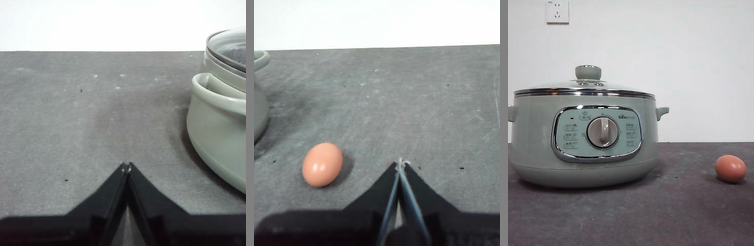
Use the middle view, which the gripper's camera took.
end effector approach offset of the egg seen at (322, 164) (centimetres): 10.9
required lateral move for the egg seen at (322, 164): left
